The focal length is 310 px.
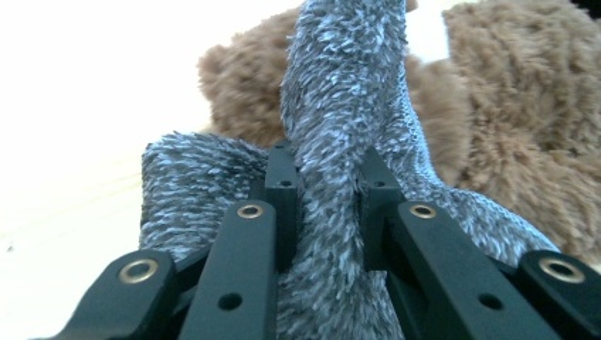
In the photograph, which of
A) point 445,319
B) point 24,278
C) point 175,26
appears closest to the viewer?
point 445,319

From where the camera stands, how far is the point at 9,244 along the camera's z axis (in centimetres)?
15.5

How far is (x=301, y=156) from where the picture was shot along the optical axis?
93 mm

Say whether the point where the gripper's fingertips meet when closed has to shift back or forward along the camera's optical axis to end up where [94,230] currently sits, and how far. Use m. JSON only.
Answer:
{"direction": "forward", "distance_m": 0.059}

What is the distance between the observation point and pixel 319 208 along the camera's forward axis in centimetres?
8.5

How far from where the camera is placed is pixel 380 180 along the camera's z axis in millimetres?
83

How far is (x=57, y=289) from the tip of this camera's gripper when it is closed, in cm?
14.4

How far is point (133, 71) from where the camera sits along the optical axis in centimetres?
23.9

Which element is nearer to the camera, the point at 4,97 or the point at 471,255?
the point at 471,255

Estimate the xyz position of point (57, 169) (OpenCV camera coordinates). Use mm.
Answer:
(-146, -1, 183)

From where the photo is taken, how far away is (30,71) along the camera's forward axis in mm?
221

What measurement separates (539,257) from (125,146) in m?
0.216

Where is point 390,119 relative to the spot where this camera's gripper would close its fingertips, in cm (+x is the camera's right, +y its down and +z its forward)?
(2.9, -1.4, 0.8)

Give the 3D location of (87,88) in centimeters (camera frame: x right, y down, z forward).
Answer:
(-15.5, -5.9, 22.1)

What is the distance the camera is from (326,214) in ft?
0.277

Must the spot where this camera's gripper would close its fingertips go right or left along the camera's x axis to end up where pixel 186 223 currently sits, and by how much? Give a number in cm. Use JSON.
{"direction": "left", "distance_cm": 4.0}

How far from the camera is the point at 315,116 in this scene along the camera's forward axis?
0.312 feet

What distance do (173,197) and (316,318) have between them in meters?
0.056

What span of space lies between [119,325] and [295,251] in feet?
0.150

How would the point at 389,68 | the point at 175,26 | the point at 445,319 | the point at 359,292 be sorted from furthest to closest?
the point at 175,26 > the point at 389,68 > the point at 359,292 > the point at 445,319

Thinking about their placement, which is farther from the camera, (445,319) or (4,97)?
(4,97)

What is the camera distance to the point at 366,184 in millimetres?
83

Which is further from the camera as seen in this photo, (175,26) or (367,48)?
(175,26)

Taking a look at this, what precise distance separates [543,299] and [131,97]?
25.1 centimetres

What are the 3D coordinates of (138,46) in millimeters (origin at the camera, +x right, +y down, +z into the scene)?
(-137, -105, 257)

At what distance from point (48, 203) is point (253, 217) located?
0.534ft

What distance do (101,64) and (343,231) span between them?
24.8 cm
